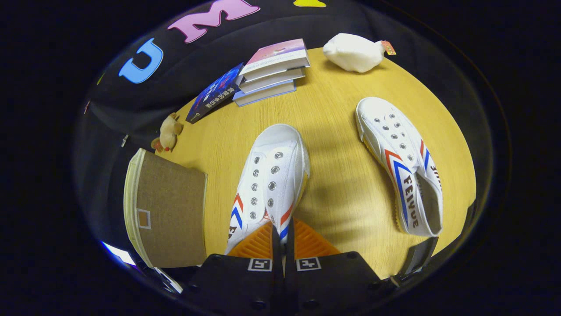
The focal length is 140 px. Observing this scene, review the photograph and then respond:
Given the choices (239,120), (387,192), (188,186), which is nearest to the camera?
(387,192)

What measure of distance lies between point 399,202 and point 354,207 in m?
0.063

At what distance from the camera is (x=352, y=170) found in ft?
0.633

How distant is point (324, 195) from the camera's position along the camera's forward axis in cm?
19.4

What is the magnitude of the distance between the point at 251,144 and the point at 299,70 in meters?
0.216

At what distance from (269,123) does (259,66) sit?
0.158m

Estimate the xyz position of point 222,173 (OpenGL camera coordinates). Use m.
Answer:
(-0.131, -0.024, -0.287)

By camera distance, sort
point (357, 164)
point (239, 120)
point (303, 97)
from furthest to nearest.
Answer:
point (239, 120)
point (303, 97)
point (357, 164)

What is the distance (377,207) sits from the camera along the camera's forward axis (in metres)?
0.155

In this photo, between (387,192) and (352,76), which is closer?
(387,192)

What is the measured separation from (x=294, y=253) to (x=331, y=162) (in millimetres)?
162

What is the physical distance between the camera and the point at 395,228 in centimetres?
12.8

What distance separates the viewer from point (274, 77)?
26.7 centimetres

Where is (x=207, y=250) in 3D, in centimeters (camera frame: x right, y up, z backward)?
(-16.9, -21.9, -22.5)

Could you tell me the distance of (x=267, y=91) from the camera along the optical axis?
1.002 feet

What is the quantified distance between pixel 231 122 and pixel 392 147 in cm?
35.3

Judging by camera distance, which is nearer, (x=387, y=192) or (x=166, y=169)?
(x=387, y=192)

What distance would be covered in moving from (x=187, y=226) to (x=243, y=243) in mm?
211

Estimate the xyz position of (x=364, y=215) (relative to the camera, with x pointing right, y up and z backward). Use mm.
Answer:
(107, -79, -158)

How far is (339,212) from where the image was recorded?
0.175m

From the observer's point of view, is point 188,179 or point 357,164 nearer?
point 357,164

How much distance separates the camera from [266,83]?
28.3cm

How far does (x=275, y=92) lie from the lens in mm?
308
